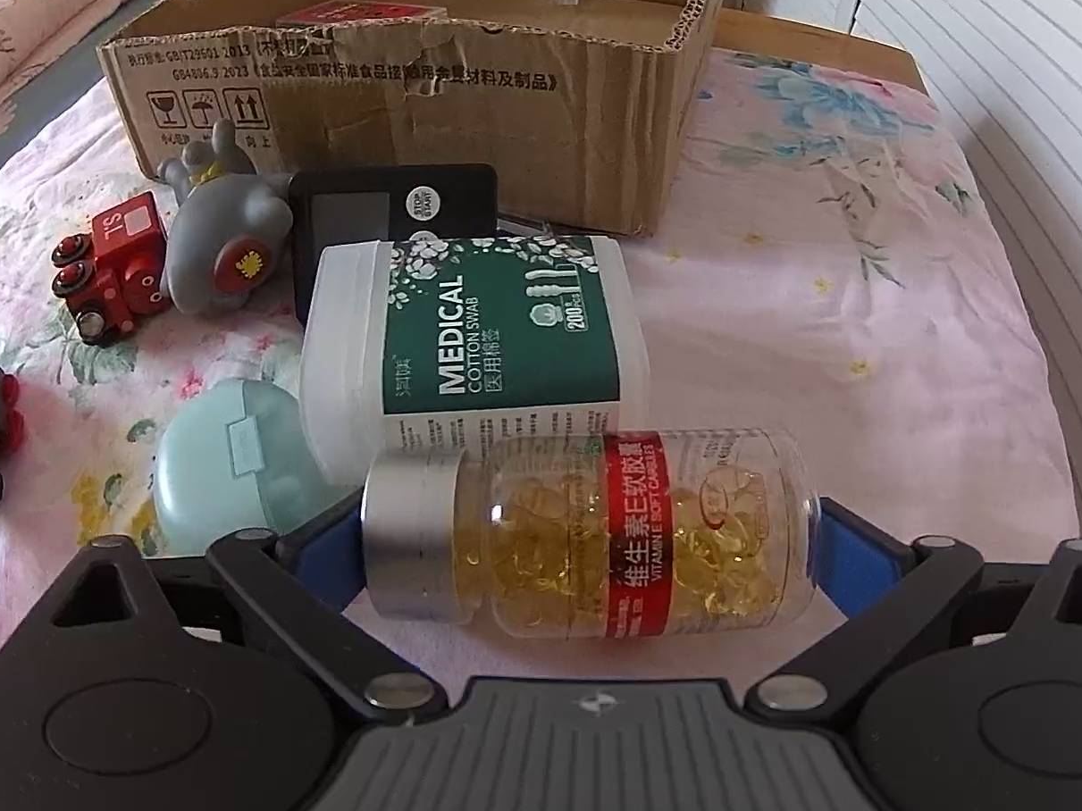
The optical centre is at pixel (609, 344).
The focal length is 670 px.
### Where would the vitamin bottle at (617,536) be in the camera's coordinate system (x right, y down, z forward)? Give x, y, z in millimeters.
4, 36, 122

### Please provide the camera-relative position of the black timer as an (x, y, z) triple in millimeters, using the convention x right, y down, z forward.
-51, -45, 199

